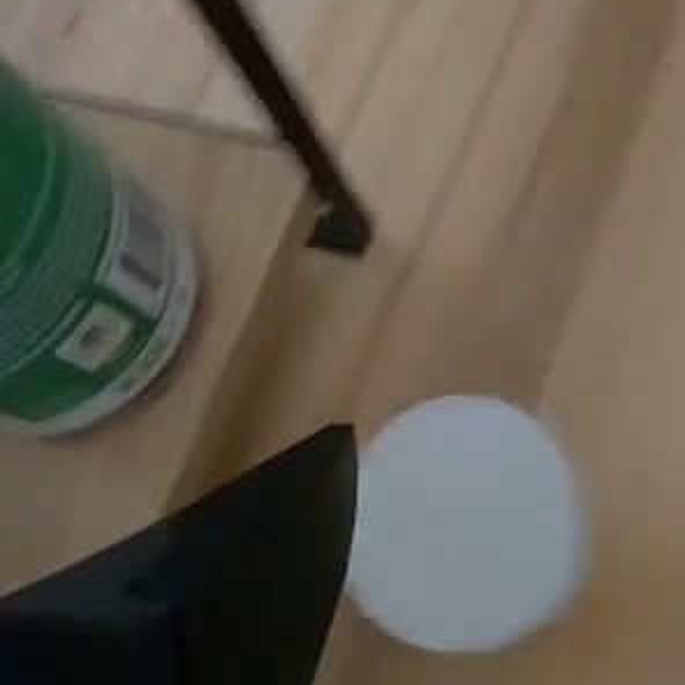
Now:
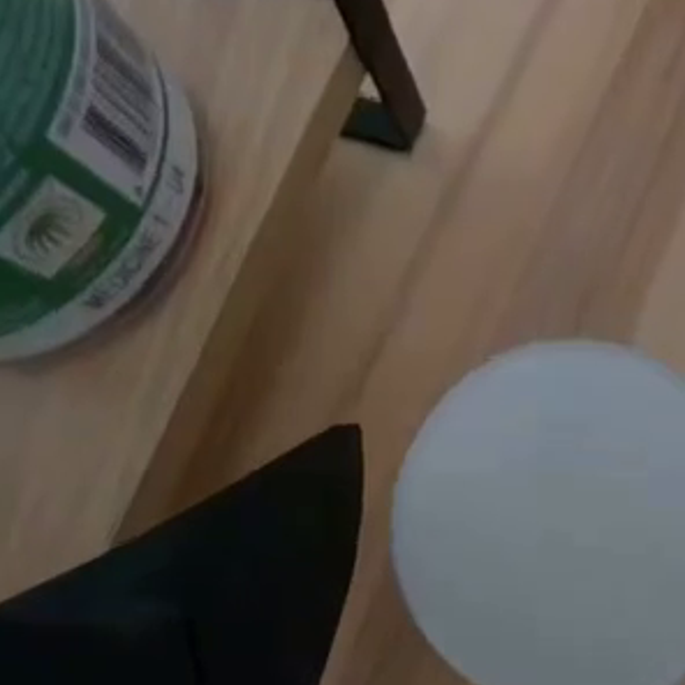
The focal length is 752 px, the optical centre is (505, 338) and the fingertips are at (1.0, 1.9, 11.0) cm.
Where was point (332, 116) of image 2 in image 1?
[297, 236]
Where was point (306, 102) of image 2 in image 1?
[276, 230]
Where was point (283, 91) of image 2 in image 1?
[259, 224]
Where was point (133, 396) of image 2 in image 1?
[150, 456]
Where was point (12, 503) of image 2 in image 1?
[61, 543]
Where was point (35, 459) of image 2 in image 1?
[77, 508]
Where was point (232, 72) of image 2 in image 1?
[219, 215]
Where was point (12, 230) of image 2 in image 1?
[72, 340]
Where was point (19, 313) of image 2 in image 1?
[70, 398]
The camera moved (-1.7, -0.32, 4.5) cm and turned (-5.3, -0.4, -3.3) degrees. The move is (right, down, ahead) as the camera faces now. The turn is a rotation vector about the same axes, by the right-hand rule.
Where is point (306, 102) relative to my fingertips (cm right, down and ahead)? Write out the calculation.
Same point in image 1: (276, 230)
Lens distortion: small
Without the rotation = (276, 230) rotated by (5.3, 0.4, 3.3) degrees = (286, 145)
Disparity in y = 145 − 102 = 43 px
Pixels from centre = 145 − 338 = -193 px
Depth = (focal length × move down − pixels from centre × move ahead) ÷ disparity = (752 × (-0.32) − (-193) × 4.5) ÷ 43 = (-240.64 − (-868.5)) ÷ 43 = 627.86 ÷ 43 = 14.6 cm
Right of the camera = (x − centre x) × depth ÷ focal length = (306 − 505) × 14.6 ÷ 752 = -3.9 cm
Down from the camera = (y − centre y) × depth ÷ focal length = (102 − 338) × 14.6 ÷ 752 = -4.6 cm
From the fingertips = (right, down, depth) − fingertips = (-3.9, -4.6, 14.6) − (1.0, 1.9, 11.0) = (-4.9, -6.5, 3.6) cm
Is that point where the fingertips would close? no
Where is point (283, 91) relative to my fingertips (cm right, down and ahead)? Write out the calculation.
Same point in image 1: (259, 224)
Lens distortion: small
Without the rotation = (259, 224) rotated by (5.3, 0.4, 3.3) degrees = (269, 138)
Disparity in y = 138 − 91 = 47 px
Pixels from centre = 138 − 338 = -200 px
Depth = (focal length × move down − pixels from centre × move ahead) ÷ disparity = (752 × (-0.32) − (-200) × 4.5) ÷ 47 = (-240.64 − (-900)) ÷ 47 = 659.36 ÷ 47 = 14.0 cm
Right of the camera = (x − centre x) × depth ÷ focal length = (283 − 505) × 14.0 ÷ 752 = -4.1 cm
Down from the camera = (y − centre y) × depth ÷ focal length = (91 − 338) × 14.0 ÷ 752 = -4.6 cm
From the fingertips = (right, down, depth) − fingertips = (-4.1, -4.6, 14.0) − (1.0, 1.9, 11.0) = (-5.1, -6.5, 3.0) cm
Is that point where the fingertips would close? no
